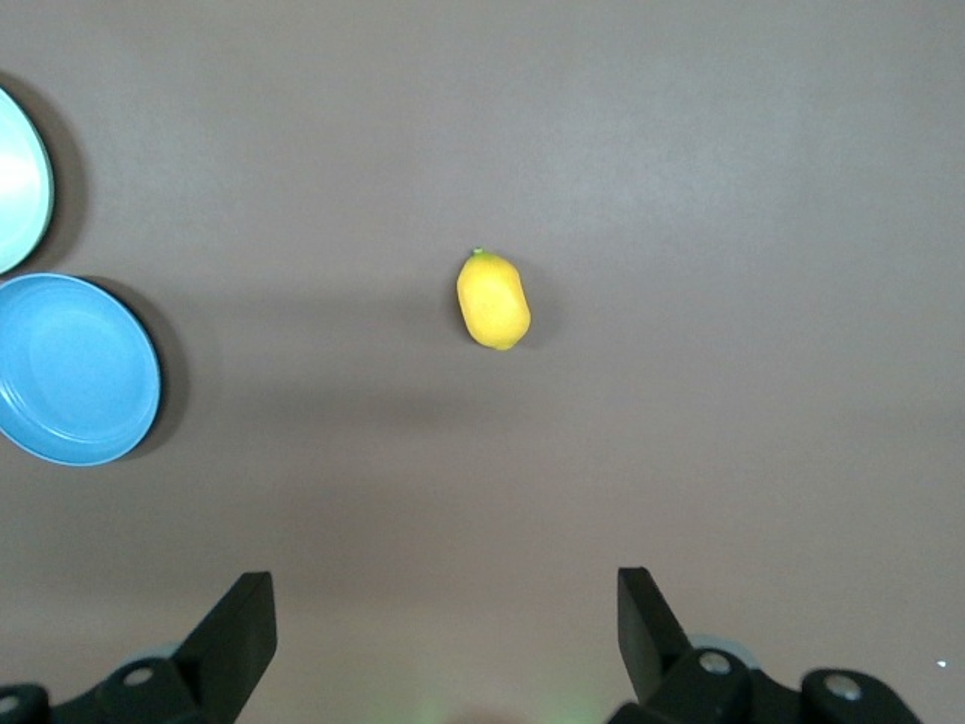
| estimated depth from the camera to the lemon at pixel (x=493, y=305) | 0.491 m |
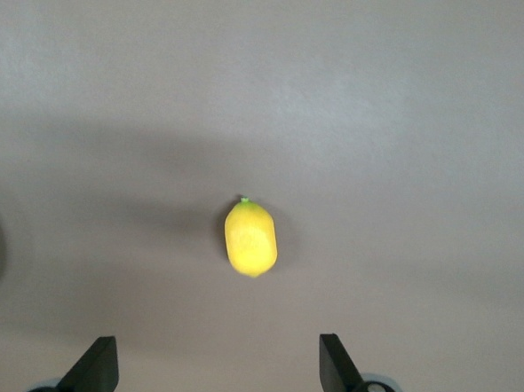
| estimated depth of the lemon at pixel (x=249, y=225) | 0.368 m |
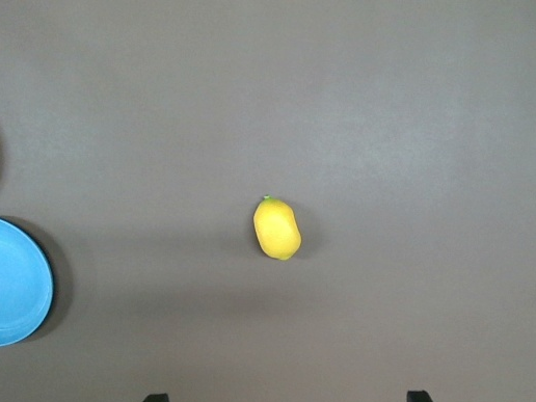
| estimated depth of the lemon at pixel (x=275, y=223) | 0.531 m |
